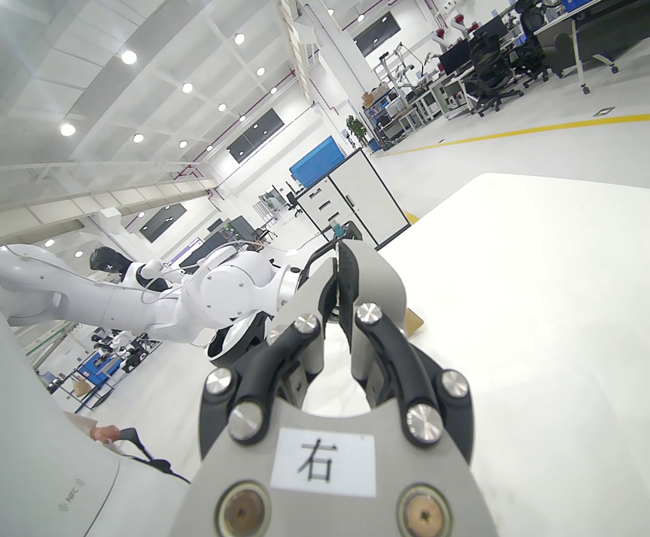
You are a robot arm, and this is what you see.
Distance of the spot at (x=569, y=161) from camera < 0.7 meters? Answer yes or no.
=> No
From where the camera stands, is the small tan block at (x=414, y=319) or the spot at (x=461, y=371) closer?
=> The spot at (x=461, y=371)
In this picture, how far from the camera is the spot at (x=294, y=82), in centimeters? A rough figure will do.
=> 596 centimeters
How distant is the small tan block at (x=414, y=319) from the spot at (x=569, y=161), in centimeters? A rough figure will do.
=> 201 centimeters
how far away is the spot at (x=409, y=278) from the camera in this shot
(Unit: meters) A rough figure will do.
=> 0.49 meters
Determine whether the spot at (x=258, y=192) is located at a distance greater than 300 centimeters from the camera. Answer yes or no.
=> Yes
